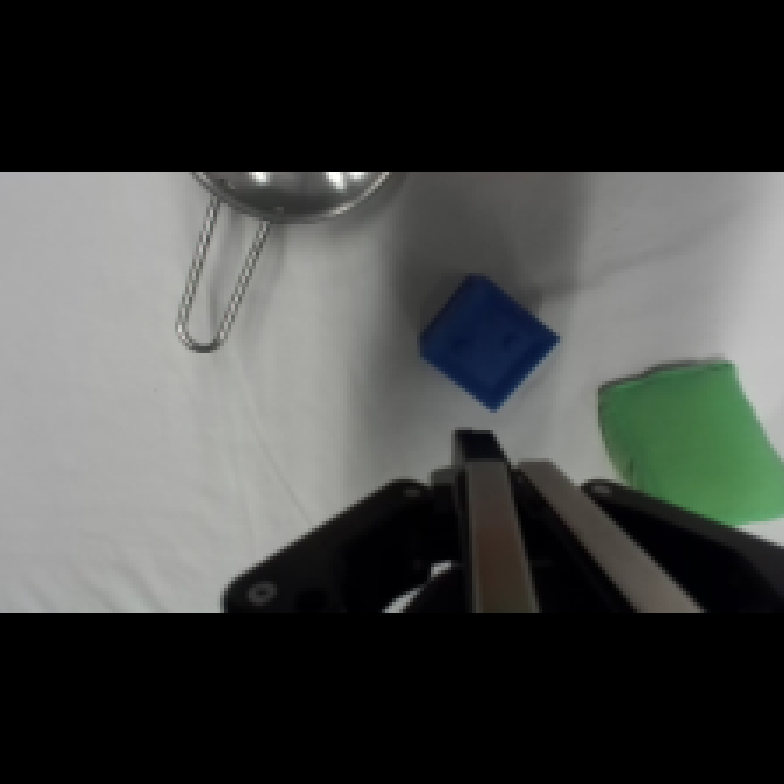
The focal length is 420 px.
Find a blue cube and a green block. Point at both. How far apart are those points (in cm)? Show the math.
Blue cube: pixel (488, 344), depth ≈ 23.2 cm
Green block: pixel (691, 439), depth ≈ 26.0 cm
Offset across the image ≈ 14.2 cm
Depth offset = 26.0 - 23.2 = 2.8 cm
Distance = sqrt(offset across the image^2 + depth offset^2) = sqrt(14.2^2 + 2.8^2) = 14.5 cm
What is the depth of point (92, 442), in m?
0.31
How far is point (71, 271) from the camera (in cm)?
27.7
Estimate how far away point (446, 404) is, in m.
0.29
